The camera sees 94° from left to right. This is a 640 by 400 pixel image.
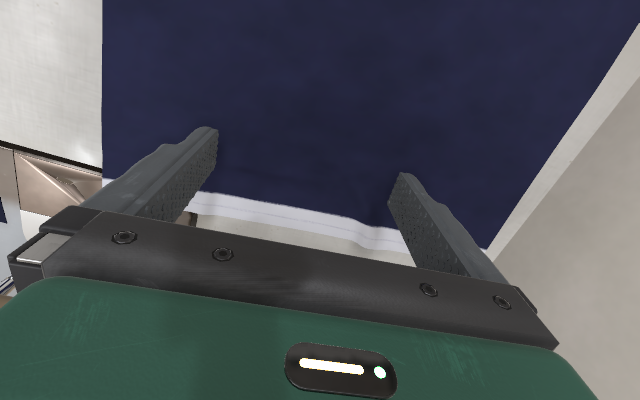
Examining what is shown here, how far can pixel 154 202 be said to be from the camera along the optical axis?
101 mm

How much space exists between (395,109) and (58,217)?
18.1 cm

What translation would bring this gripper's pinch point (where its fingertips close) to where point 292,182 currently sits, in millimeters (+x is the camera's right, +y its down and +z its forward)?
(-13, 6, 36)

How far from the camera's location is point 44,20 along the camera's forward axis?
0.558 ft

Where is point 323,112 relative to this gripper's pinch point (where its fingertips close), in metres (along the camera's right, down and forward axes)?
(0.009, -0.039, 0.014)

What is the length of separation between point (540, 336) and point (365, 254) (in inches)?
7.39

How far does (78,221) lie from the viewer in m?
0.08

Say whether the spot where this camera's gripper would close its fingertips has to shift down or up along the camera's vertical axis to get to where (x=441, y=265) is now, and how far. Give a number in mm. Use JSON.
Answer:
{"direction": "down", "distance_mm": 46}

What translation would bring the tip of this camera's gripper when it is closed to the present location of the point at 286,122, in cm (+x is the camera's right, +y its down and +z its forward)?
(-1.6, -3.3, 1.6)

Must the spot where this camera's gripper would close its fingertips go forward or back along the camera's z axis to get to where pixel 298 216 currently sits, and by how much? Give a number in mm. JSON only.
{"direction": "forward", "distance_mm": 51}

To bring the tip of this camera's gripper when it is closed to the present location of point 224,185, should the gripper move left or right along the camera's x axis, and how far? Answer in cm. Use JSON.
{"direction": "left", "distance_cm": 6.4}

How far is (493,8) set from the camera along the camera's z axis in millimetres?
173

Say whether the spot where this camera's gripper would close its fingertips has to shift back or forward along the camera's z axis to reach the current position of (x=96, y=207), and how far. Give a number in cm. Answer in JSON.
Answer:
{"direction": "back", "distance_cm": 9.8}

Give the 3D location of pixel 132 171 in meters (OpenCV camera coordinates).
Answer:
(-0.068, -0.010, 0.108)

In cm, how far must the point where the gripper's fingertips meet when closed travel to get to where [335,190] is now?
4.7

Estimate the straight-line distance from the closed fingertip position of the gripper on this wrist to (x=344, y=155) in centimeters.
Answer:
3.7

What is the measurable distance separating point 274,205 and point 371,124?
9.3 centimetres

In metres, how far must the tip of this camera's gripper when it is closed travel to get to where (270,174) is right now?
0.04

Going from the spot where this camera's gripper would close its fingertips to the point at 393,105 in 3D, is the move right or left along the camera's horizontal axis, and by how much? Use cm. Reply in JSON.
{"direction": "right", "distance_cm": 5.5}

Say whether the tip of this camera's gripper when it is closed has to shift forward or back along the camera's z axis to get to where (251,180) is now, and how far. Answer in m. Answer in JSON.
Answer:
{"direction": "forward", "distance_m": 0.034}
